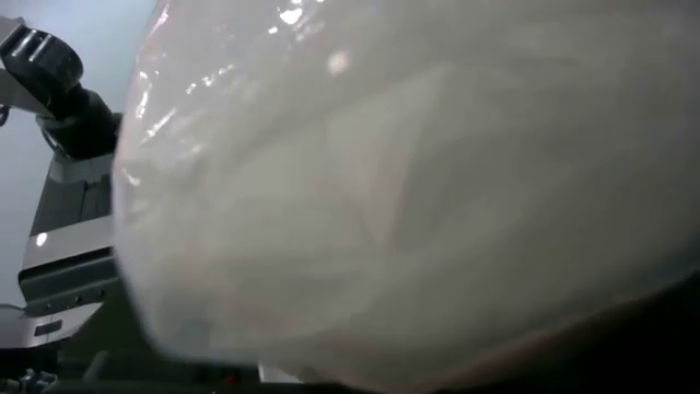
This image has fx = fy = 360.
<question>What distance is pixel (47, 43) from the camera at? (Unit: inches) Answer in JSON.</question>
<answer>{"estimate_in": 16.1}</answer>
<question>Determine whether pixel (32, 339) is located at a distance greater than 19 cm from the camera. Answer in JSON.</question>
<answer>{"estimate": true}</answer>
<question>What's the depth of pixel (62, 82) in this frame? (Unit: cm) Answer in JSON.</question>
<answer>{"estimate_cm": 42.1}</answer>
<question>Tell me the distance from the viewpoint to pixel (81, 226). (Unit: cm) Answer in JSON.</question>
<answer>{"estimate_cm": 41.9}</answer>
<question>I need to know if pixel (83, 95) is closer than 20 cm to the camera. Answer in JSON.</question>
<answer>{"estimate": false}</answer>
